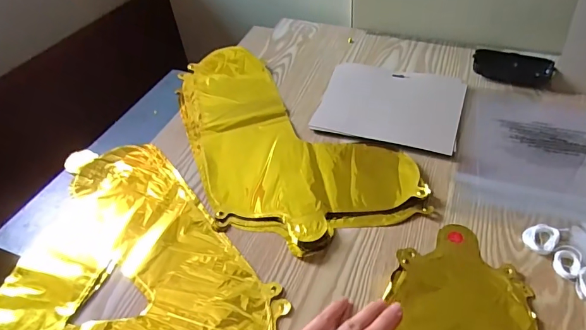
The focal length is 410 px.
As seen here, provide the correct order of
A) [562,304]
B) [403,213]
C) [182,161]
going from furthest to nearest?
[182,161] > [403,213] > [562,304]

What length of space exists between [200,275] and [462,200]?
30.6cm

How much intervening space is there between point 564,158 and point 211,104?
48.6cm

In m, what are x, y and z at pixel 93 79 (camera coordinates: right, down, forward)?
(-0.489, -0.208, 1.009)

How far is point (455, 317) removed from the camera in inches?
14.96

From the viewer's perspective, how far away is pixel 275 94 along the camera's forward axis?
2.137 feet

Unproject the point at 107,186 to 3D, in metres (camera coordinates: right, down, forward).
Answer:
(-0.242, 0.028, 0.539)

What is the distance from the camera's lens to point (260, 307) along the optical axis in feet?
1.303

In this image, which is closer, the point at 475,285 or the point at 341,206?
the point at 475,285

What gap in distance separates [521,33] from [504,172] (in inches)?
12.57

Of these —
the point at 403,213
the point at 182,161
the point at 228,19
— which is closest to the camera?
the point at 403,213

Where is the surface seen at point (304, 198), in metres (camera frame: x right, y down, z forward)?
(0.013, 0.039, 0.487)

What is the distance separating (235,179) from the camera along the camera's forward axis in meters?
0.525

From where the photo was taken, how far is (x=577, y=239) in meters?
0.425

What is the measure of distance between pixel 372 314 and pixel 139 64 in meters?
0.938

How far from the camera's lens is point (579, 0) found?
1.893 ft

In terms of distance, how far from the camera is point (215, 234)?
1.523 ft

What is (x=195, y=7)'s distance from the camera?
3.373ft

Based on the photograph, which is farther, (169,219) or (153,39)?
(153,39)

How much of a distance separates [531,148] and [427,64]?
236 millimetres

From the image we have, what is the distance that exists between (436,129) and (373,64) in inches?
7.88

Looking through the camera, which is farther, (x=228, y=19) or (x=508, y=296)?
(x=228, y=19)

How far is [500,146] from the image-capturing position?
53.4 cm
